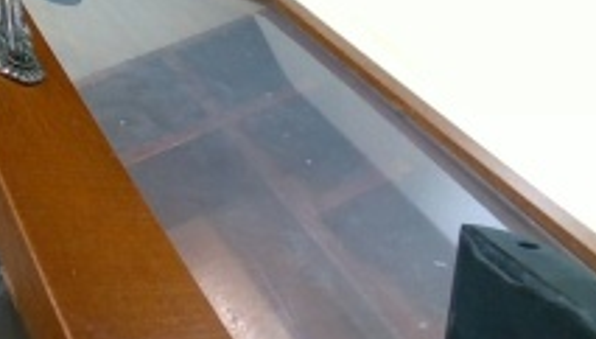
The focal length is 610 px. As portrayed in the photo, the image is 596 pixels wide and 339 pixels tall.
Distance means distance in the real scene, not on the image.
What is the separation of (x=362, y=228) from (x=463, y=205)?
0.06 metres

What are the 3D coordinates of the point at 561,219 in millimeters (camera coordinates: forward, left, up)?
(239, -94, -19)

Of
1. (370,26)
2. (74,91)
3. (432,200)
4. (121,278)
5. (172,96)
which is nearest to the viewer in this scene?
(121,278)

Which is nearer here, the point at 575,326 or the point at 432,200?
the point at 575,326

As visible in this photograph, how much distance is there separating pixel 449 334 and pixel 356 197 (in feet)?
0.33

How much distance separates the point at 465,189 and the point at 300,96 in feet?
0.25

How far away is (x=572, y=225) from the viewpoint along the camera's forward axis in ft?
0.78

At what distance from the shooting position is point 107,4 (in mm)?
236

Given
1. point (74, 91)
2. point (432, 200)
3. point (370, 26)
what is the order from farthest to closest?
1. point (370, 26)
2. point (432, 200)
3. point (74, 91)

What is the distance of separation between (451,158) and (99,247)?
0.21 m

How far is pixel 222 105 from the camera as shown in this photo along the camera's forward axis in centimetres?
21.9

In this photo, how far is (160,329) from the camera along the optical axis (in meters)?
0.08

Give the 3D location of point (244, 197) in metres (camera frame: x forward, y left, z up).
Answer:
(0.179, 0.016, -0.008)

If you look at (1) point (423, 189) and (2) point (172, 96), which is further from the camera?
(1) point (423, 189)

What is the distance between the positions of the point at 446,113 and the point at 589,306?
0.27 metres

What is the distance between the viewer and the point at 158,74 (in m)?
0.21

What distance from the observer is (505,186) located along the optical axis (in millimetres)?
255

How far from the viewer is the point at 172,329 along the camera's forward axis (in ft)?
0.26

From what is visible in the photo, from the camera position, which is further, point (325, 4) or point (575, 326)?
point (325, 4)

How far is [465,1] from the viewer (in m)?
0.43

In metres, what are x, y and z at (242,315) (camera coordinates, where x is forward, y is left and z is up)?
(0.126, 0.012, -0.031)

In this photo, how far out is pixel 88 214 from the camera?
0.09 meters

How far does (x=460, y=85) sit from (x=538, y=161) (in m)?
0.07
